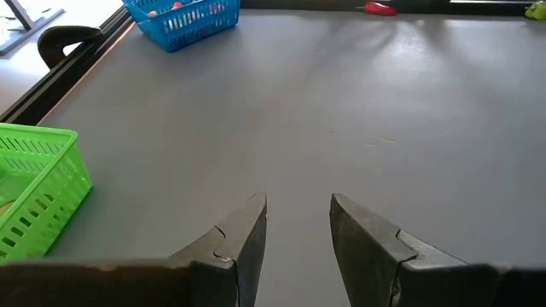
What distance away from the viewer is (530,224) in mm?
215

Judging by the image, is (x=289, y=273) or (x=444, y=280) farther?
(x=289, y=273)

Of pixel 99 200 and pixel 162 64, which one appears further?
pixel 162 64

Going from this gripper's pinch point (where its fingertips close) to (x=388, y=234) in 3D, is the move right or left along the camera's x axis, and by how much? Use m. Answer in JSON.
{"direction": "right", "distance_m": 0.019}

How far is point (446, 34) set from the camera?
405 millimetres

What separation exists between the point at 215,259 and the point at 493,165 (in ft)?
0.95

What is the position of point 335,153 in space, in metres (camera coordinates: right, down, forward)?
(0.058, -0.002, 0.266)

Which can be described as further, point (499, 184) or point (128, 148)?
point (128, 148)

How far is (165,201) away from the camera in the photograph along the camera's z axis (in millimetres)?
238

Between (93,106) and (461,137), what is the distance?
1.333ft

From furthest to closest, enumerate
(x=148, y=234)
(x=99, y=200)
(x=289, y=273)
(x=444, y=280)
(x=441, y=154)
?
1. (x=441, y=154)
2. (x=99, y=200)
3. (x=148, y=234)
4. (x=289, y=273)
5. (x=444, y=280)

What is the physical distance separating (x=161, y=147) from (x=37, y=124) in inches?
6.16

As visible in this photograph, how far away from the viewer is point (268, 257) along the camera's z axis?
0.20 meters

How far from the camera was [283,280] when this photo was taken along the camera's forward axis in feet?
0.64

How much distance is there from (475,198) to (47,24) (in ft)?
10.67

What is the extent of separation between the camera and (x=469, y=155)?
0.854ft

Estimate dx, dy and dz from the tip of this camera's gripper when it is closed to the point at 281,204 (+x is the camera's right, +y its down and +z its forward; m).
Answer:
(-0.005, 0.021, 0.123)

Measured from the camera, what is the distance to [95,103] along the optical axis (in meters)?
0.33

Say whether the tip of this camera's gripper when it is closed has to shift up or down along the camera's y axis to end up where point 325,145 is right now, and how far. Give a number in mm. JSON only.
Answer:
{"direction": "up", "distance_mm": 30}

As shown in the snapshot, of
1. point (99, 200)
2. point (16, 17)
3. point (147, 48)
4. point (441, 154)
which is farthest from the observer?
point (16, 17)

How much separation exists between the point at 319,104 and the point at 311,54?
0.349ft

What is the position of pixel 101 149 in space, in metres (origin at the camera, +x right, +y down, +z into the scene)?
(-0.176, -0.007, 0.277)

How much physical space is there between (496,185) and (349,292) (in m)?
0.23

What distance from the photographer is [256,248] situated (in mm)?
77

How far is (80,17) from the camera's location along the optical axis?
246.9 cm

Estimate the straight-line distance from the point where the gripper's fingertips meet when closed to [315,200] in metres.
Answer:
0.13

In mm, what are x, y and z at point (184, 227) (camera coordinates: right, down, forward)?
(-73, 57, 222)
